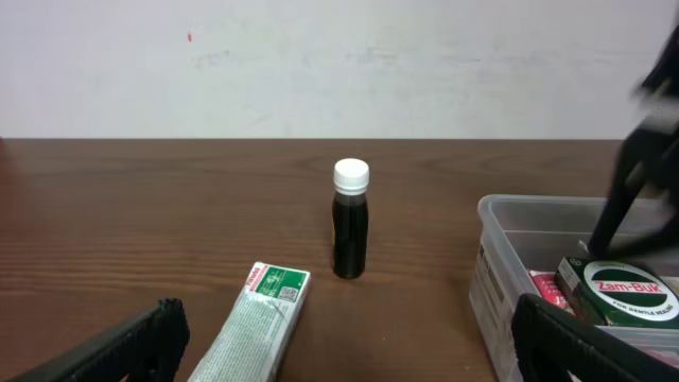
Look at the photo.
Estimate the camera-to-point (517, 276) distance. Looks like 21.4 centimeters.
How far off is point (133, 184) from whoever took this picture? Around 47.7 centimeters.
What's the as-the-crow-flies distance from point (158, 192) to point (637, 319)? 50.8 centimeters or so.
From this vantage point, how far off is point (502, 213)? 28.4 centimeters or so.
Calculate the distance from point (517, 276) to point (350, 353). It comes to 13.9 centimeters.
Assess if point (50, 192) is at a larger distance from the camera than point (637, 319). yes
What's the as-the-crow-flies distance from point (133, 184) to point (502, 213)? 46.8 centimeters
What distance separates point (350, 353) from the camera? 27.0 centimeters or so.
